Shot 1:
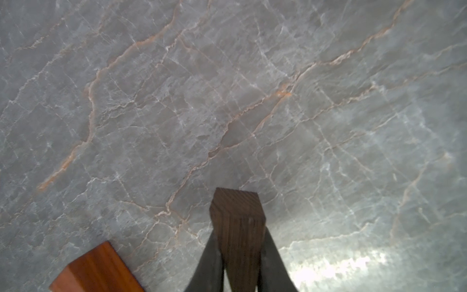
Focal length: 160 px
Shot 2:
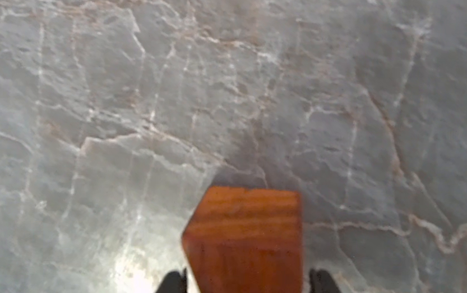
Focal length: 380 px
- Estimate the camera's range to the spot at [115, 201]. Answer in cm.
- 11.7 cm
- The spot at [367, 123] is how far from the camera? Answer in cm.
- 10.1 cm
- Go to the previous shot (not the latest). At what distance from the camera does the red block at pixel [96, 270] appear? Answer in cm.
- 12.3 cm
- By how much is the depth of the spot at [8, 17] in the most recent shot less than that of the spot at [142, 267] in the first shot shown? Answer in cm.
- 2.8 cm
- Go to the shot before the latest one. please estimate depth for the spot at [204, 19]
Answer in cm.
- 12.6 cm
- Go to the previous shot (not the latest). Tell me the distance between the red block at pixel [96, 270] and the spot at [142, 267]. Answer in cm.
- 3.1 cm
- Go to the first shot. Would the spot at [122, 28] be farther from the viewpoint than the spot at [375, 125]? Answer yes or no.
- yes
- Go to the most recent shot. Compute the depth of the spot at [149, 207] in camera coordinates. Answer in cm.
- 11.6 cm
